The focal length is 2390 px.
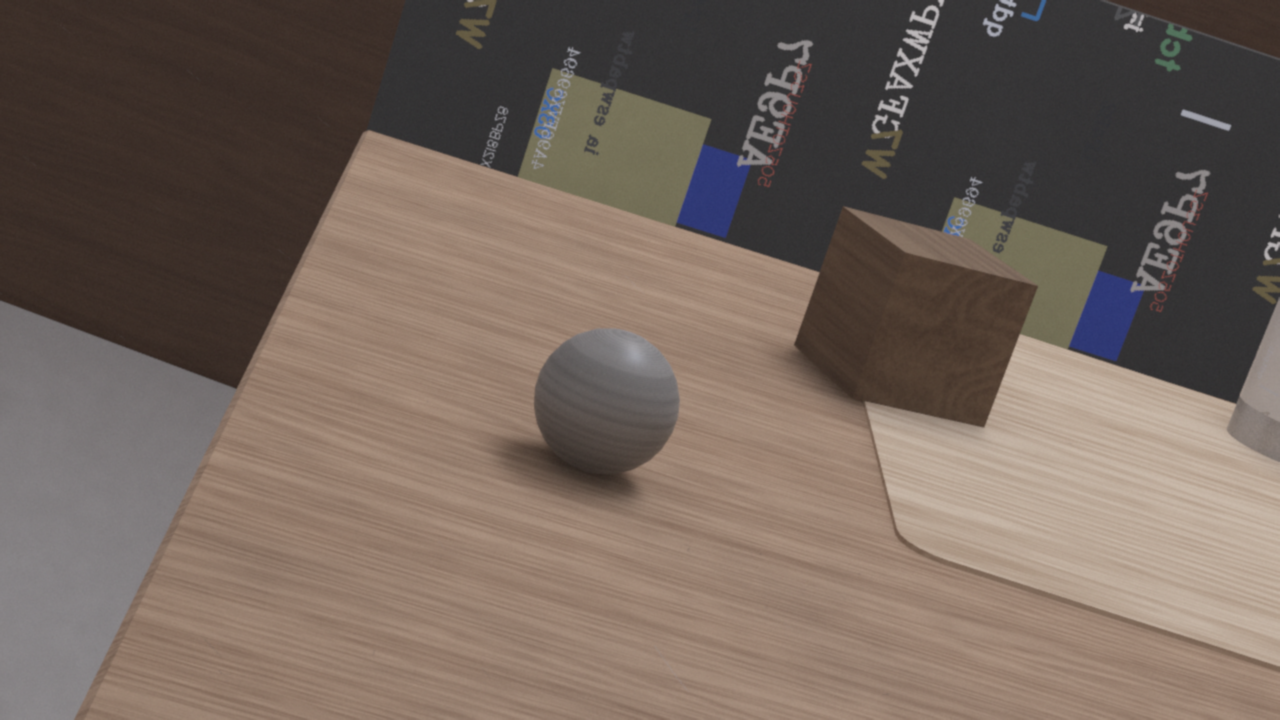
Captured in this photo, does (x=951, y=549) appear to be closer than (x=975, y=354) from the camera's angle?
Yes

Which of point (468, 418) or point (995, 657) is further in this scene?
point (468, 418)

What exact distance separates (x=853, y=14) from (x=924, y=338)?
562 millimetres

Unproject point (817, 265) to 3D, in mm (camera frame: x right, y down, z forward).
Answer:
(103, -55, 1392)

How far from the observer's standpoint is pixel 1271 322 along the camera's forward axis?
962mm

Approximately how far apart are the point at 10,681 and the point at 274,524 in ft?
6.544

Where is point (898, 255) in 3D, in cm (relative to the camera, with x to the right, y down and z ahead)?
(8.8, -3.6, 81.4)

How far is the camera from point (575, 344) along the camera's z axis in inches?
25.35

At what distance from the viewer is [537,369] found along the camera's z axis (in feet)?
2.419

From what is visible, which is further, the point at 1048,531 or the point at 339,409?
the point at 1048,531

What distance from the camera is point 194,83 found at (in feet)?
11.366

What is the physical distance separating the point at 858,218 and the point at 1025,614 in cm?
22.2

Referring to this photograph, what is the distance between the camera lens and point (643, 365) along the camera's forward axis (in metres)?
0.639

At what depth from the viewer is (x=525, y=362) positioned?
740 mm

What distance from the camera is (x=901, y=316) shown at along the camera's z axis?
81.8 cm

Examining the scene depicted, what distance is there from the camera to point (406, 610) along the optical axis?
0.521 m

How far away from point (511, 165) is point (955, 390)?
58.0cm

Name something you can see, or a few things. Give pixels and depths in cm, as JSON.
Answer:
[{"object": "block", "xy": [914, 318], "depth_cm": 82.0}]
